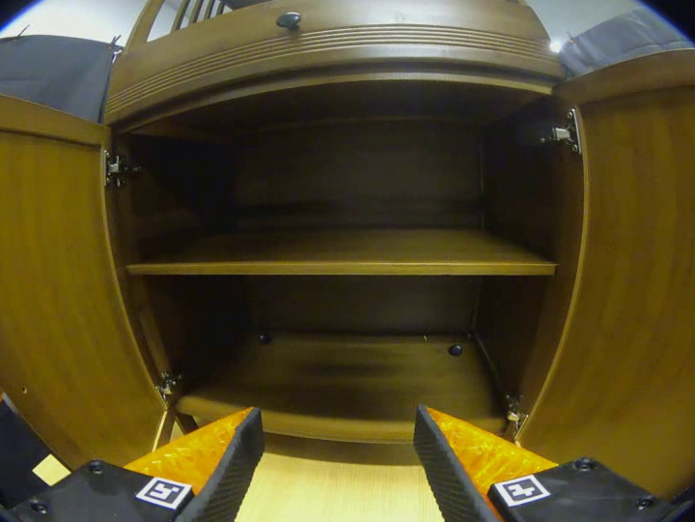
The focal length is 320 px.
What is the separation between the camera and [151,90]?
27.1 cm

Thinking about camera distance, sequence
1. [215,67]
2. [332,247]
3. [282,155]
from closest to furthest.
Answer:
[215,67] < [332,247] < [282,155]

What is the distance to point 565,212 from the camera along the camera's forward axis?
0.27m

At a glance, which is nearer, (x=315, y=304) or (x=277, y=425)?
(x=277, y=425)

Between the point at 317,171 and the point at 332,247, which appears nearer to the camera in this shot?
the point at 332,247

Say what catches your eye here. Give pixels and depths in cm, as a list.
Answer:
- shoe cabinet (336, 54): 24.3 cm

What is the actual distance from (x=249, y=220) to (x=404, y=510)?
0.67 meters

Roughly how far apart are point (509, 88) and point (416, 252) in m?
0.25

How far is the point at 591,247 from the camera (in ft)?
0.73

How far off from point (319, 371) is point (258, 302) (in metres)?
0.26

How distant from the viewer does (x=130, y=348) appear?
13.59 inches

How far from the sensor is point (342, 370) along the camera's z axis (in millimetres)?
529

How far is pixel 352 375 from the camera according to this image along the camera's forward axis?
512 millimetres

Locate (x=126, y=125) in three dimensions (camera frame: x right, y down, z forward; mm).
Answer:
(-297, -220, 304)

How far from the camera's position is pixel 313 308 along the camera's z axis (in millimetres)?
672

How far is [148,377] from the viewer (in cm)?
36.7

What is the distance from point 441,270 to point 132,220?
1.347 feet

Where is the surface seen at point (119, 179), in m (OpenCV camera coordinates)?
(-0.310, -0.135, 0.325)
